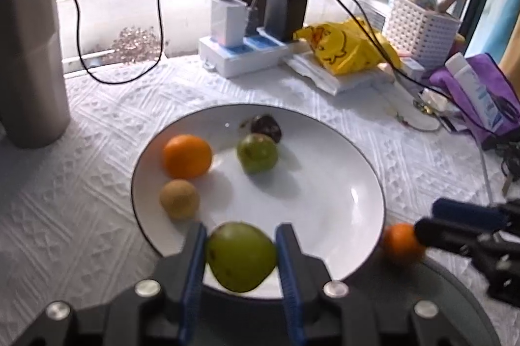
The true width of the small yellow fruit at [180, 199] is 1 inch.
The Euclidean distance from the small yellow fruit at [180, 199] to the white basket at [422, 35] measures 16 inches.
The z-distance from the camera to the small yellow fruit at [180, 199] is 7 inches.
